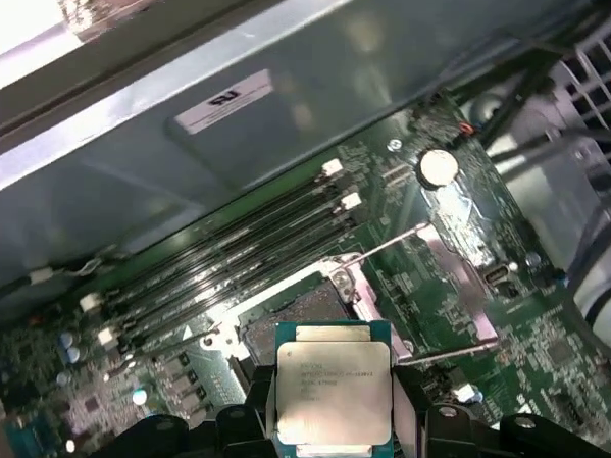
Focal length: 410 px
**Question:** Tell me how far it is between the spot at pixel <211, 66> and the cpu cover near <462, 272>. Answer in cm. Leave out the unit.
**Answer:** 18.6

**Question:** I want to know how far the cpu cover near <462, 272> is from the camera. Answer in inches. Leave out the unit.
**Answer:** 8.8

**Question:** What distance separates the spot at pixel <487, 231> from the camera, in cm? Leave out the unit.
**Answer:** 22.8

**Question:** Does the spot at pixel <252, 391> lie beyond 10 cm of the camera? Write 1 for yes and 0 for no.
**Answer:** 1

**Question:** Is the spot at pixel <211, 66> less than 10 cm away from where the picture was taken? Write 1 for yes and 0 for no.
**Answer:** 1

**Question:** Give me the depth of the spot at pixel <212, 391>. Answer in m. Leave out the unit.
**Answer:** 0.225

